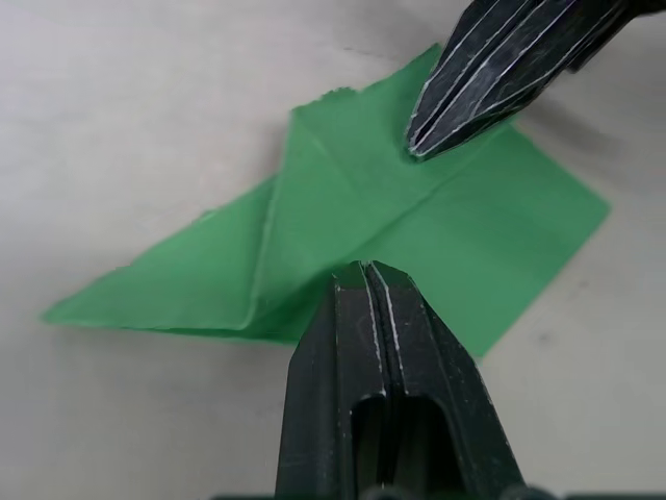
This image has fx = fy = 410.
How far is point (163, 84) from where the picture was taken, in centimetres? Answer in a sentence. The distance from the camera to point (163, 84) comes out to 13.1 cm.
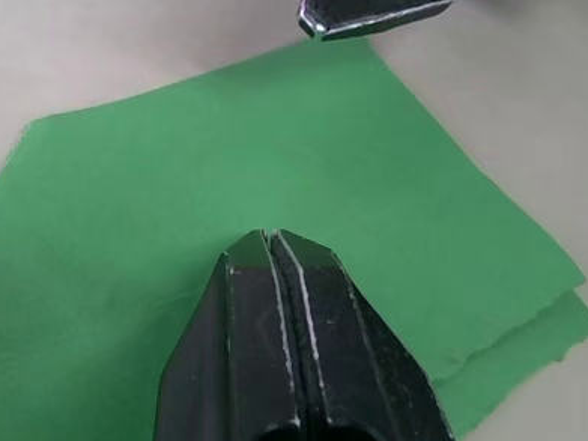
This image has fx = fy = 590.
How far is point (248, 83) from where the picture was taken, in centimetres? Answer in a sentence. The distance from the camera to point (248, 83) comes out to 12.7 cm.
